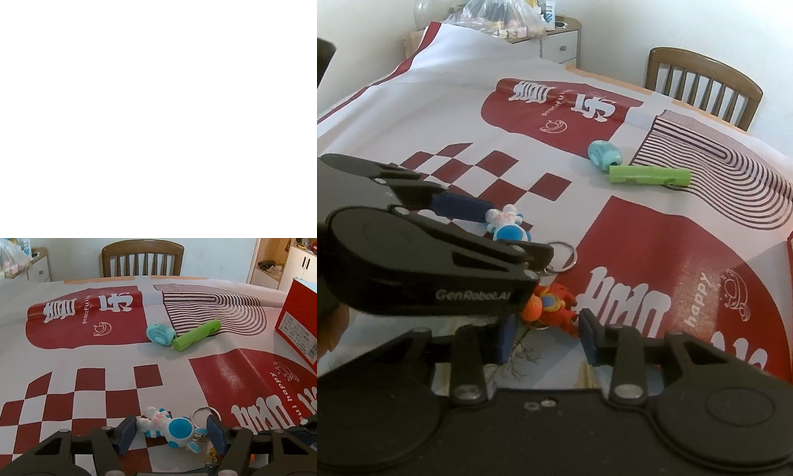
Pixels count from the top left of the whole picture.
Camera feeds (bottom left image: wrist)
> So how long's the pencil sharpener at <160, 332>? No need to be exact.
4 centimeters
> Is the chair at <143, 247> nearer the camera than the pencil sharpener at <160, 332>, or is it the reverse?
the pencil sharpener
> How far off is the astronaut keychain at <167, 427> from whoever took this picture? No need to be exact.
14 centimeters
